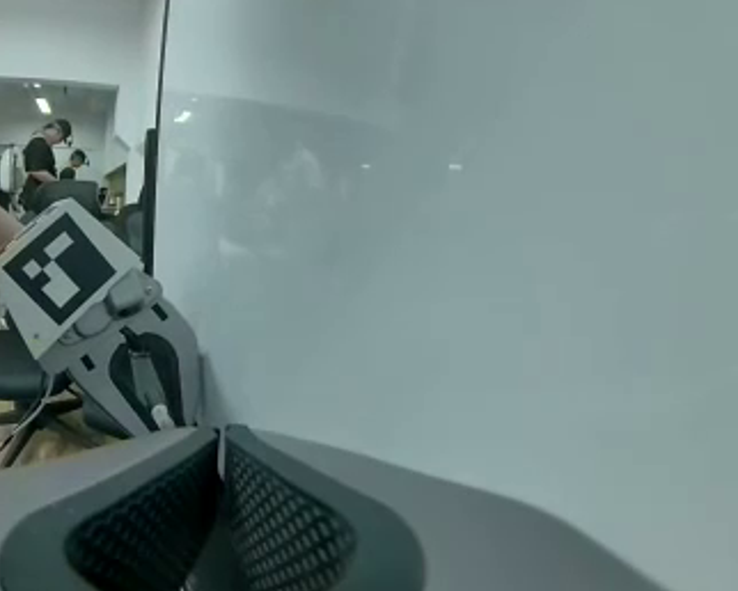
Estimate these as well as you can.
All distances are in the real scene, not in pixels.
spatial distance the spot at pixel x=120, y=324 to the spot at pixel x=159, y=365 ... 2 inches
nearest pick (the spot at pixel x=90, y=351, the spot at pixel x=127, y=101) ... the spot at pixel x=90, y=351
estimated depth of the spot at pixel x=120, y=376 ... 8 inches
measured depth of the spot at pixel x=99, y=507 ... 2 inches
